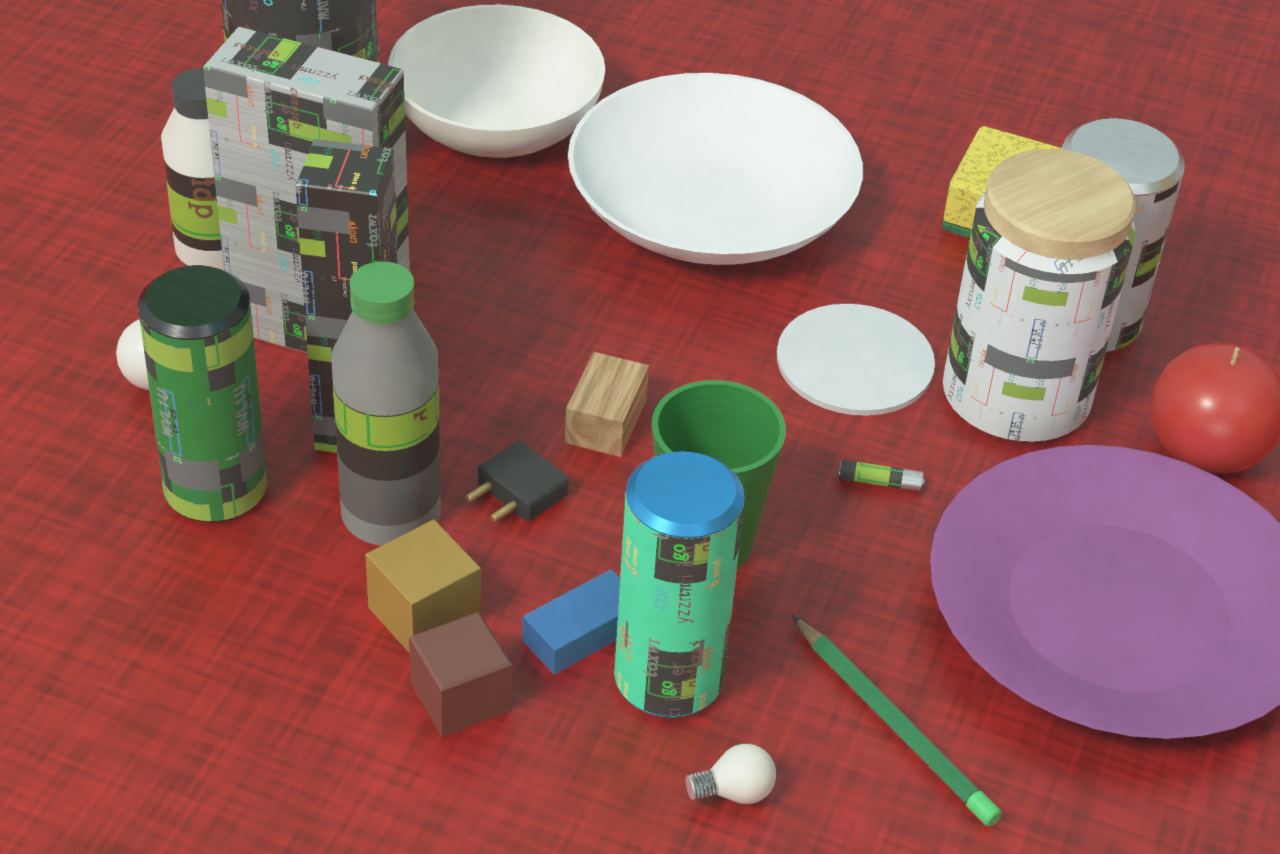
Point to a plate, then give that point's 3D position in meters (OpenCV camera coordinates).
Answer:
[1116,590], at (0.242, 0.083, 1.153)

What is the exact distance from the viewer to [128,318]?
1.271 metres

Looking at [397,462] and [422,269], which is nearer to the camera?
[397,462]

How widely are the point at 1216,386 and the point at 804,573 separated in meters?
0.238

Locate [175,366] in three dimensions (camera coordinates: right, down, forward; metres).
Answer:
(-0.222, -0.029, 1.083)

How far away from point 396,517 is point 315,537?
4.7cm

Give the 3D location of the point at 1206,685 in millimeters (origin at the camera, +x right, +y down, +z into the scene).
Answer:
(277, 126, 1107)

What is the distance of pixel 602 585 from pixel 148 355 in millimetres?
247

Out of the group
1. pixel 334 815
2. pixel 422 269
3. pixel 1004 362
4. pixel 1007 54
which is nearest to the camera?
pixel 334 815

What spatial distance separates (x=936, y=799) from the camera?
3.471 ft

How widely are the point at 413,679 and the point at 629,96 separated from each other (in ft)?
1.490

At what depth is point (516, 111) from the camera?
55.95 inches

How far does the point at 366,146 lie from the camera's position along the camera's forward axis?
3.618 ft

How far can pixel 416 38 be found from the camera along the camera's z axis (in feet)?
4.638

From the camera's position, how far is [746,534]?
1.135 meters

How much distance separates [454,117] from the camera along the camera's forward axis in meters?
1.413

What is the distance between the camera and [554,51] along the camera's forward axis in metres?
1.434

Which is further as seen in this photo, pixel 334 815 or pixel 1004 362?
pixel 1004 362

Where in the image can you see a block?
[606, 404]
